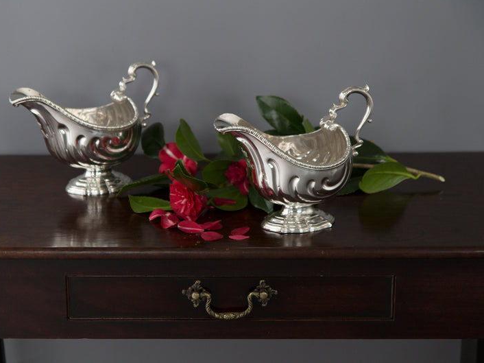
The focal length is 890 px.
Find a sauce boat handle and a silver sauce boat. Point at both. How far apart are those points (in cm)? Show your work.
Sauce boat handle: pixel (344, 104), depth ≈ 104.6 cm
Silver sauce boat: pixel (299, 165), depth ≈ 99.8 cm
Offset across the image ≈ 9.3 cm
Depth offset = 104.6 − 99.8 = 4.8 cm
Total distance = √(offset across the image² + depth offset²) = √(9.3² + 4.8²) = 10.5 cm
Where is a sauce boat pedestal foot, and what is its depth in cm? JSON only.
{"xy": [297, 219], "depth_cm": 103.7}
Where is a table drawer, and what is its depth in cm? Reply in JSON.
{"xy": [230, 297], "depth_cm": 101.1}
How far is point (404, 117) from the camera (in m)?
1.33
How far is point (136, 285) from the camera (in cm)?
100.7
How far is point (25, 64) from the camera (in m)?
1.31
